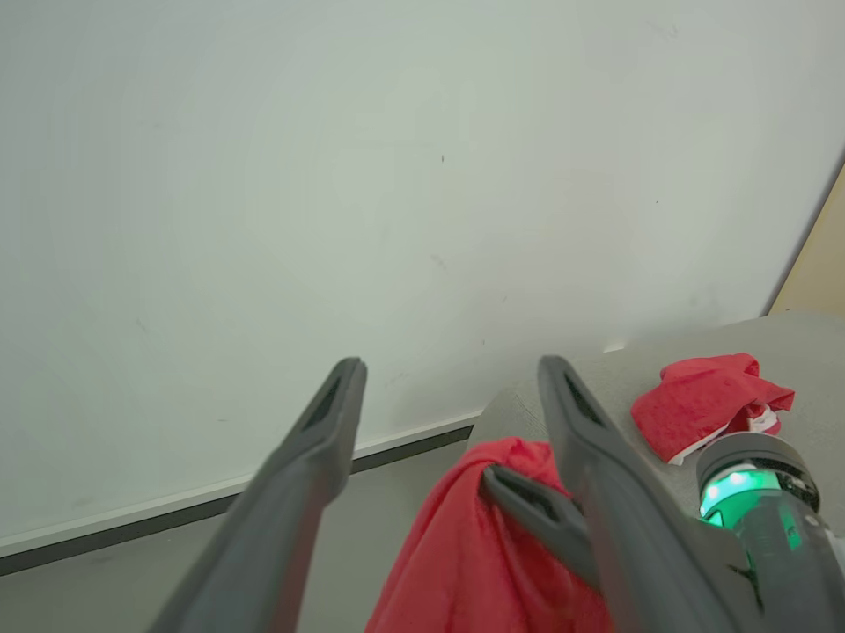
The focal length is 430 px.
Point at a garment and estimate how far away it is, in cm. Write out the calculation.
Position in the image: (712, 398)
Edges: (637, 425), (773, 383)
Size in pixels = sqrt((773 - 637)^2 + (425 - 383)^2) = 142 px
True size ≈ 16.6 cm
Distance = focal length * true size / size in pixels = 430 * 16.6 / 142 = 50.3 cm
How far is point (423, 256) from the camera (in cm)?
71.1
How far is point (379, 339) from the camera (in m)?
0.744
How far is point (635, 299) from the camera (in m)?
1.086
